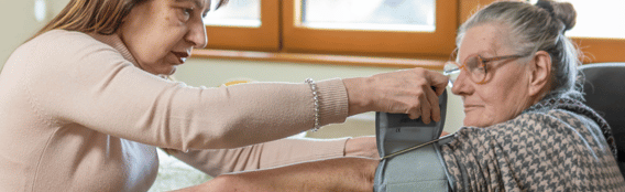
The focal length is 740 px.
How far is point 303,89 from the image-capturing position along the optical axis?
1017 mm

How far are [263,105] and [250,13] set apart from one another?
2.27 meters

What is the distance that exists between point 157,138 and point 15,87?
0.25 m

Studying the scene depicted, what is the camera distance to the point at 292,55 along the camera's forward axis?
2.94 m

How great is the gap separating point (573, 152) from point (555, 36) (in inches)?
11.9

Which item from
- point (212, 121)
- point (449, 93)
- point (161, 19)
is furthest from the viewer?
point (449, 93)

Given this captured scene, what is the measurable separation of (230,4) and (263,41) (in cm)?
26

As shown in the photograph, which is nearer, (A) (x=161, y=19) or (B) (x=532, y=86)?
(A) (x=161, y=19)

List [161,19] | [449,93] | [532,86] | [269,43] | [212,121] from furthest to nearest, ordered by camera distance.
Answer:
[269,43]
[449,93]
[532,86]
[161,19]
[212,121]

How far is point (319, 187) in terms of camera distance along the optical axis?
1.14 meters

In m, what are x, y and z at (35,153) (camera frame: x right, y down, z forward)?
(-0.40, 0.08, 1.11)

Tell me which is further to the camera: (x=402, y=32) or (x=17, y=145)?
(x=402, y=32)

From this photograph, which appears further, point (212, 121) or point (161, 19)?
point (161, 19)

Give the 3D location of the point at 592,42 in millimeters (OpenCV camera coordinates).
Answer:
(957, -183, 2477)

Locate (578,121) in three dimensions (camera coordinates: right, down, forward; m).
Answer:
(0.47, 0.05, 1.28)

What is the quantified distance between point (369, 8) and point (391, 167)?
1.87 meters

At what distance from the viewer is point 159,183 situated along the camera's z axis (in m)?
2.05

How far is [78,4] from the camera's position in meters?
1.16

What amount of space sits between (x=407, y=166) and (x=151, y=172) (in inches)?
17.8

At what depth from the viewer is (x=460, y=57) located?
1456 millimetres

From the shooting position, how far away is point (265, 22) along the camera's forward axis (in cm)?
310

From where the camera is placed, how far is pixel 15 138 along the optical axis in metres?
1.12

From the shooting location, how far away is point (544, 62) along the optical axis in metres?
1.40
